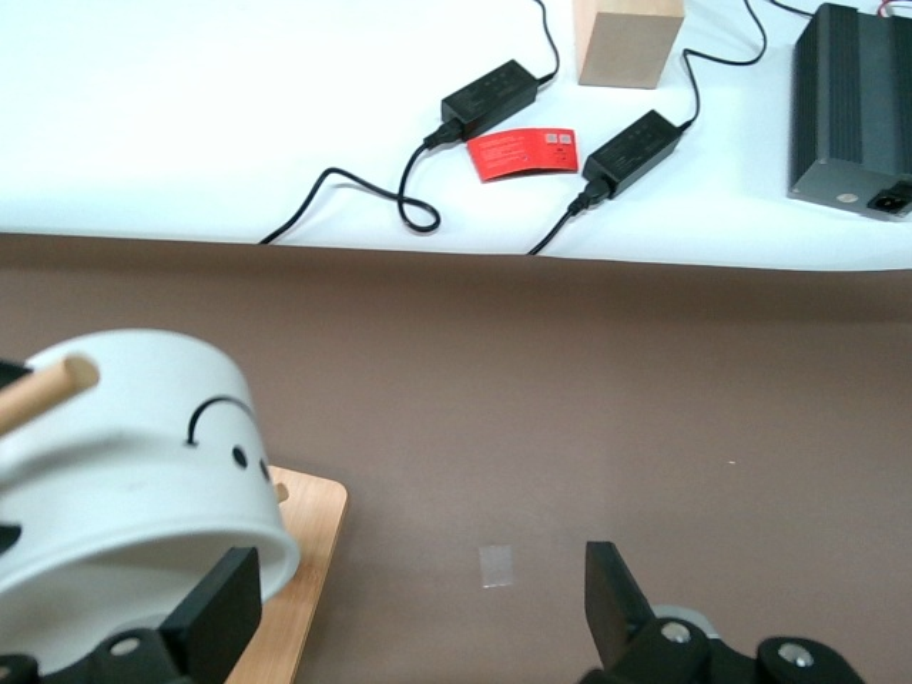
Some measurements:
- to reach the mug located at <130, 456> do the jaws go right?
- no
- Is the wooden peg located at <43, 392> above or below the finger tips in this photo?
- above
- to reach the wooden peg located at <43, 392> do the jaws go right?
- no
